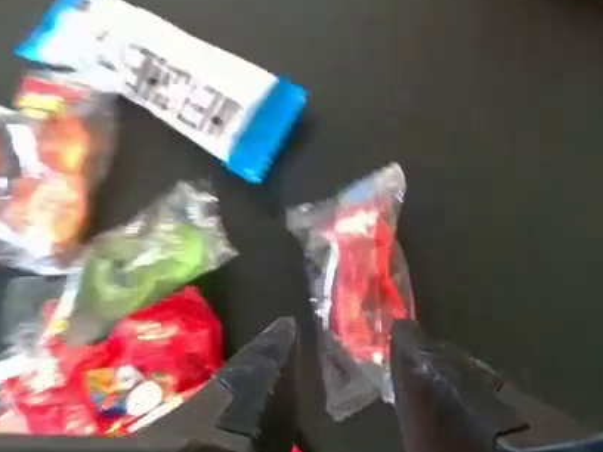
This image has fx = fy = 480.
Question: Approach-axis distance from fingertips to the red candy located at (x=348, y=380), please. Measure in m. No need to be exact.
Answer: About 0.03 m.

